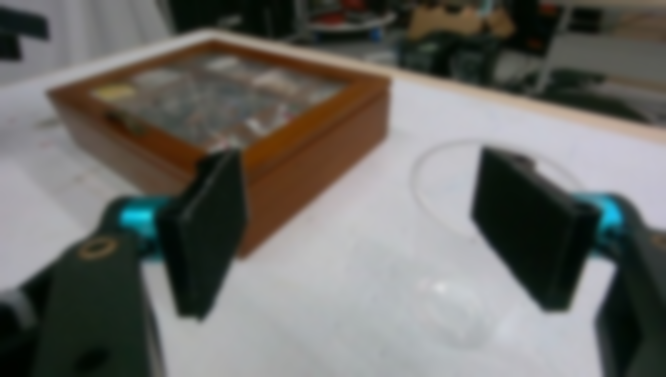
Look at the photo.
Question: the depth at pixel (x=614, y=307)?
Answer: 6.7 centimeters

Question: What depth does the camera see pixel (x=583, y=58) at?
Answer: 144.6 centimeters

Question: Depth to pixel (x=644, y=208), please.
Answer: 25.8 centimeters

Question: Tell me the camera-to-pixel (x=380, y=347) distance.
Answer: 18.2 centimeters

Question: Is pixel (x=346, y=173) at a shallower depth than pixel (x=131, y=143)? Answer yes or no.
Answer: no

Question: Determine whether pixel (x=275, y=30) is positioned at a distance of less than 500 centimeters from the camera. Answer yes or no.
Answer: yes

